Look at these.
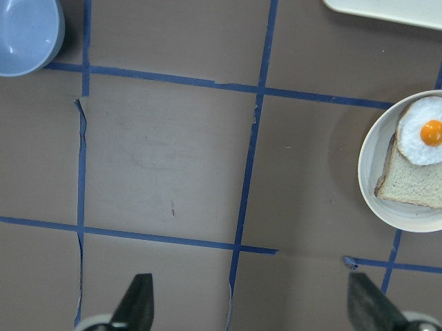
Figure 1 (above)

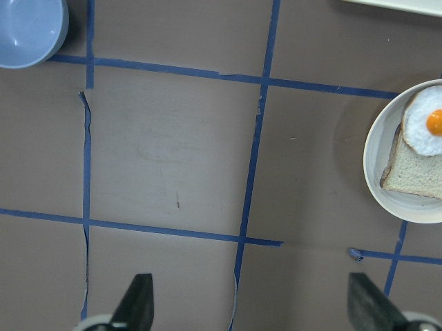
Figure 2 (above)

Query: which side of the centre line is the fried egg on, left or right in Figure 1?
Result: Right
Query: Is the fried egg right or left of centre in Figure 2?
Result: Right
